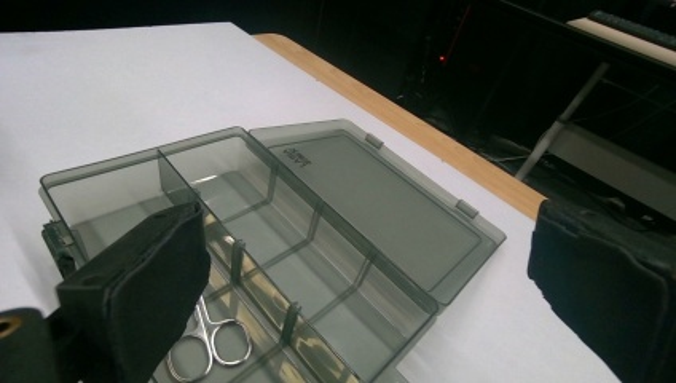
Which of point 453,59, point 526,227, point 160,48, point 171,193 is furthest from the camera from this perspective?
point 453,59

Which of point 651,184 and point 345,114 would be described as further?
point 651,184

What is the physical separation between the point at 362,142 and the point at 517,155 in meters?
1.579

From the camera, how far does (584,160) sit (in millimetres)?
1427

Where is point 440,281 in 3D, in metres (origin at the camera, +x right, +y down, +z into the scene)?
(0.072, 0.063, 0.242)

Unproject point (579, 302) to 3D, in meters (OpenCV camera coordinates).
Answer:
(0.051, 0.023, 0.073)

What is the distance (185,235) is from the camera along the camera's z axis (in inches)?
3.00

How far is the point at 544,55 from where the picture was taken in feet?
4.645

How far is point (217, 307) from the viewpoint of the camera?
203 mm

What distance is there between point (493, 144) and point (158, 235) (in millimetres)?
1872

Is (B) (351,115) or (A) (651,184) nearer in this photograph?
(B) (351,115)

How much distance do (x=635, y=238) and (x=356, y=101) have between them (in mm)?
440

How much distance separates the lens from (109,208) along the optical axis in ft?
0.756

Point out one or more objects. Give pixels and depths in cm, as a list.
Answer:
- box (263, 198): 27.6 cm
- scissors (209, 339): 18.8 cm

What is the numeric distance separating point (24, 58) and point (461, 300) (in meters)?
0.457

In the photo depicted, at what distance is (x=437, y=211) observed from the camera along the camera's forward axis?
0.313 meters

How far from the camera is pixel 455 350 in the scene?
22.0cm

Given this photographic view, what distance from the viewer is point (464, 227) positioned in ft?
0.998
